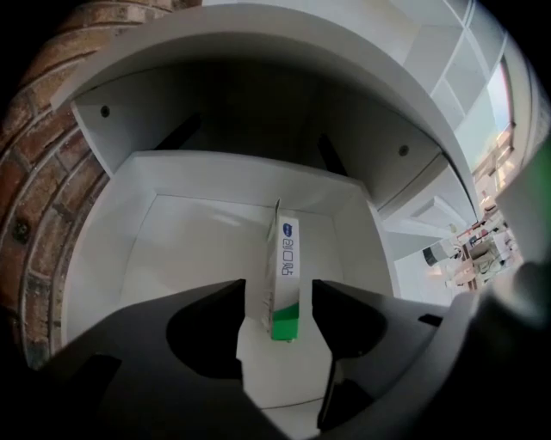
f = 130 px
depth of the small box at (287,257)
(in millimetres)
The camera is 94 millimetres from the small box at (287,257).
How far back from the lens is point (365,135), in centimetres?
Approximately 16.4 centimetres.
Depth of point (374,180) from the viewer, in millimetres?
Maybe 159 millimetres.
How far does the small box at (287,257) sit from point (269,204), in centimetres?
Best guess: 12.1 centimetres.
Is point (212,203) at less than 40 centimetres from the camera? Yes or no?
yes
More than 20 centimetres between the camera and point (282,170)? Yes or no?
no
